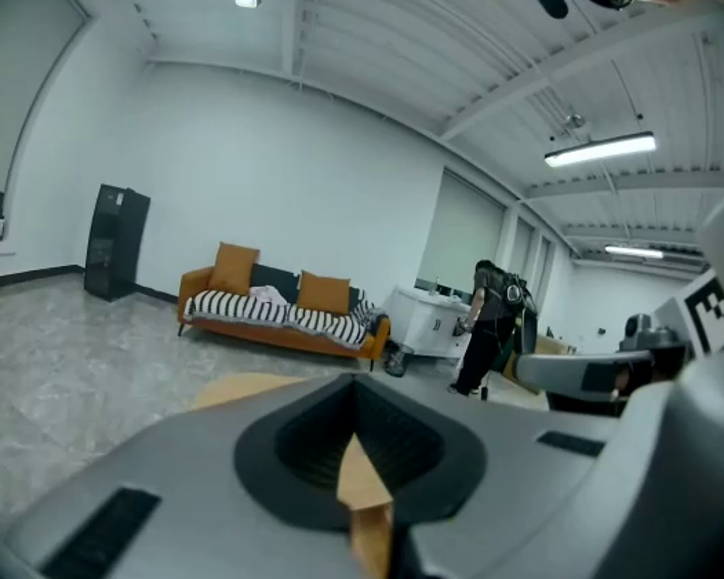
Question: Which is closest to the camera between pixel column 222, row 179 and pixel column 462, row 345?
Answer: Closer: pixel column 222, row 179

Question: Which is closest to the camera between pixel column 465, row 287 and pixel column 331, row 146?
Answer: Closer: pixel column 331, row 146

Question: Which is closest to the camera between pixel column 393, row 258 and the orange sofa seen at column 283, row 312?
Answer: Closer: the orange sofa seen at column 283, row 312

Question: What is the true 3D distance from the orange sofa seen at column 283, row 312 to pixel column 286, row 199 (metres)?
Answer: The distance is about 1.14 m.

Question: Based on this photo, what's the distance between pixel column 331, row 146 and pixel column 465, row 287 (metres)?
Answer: 2.69 m

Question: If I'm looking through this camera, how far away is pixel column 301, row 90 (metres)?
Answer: Maybe 1.67 m.

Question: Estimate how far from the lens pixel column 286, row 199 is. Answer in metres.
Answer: The depth is 1.90 m.

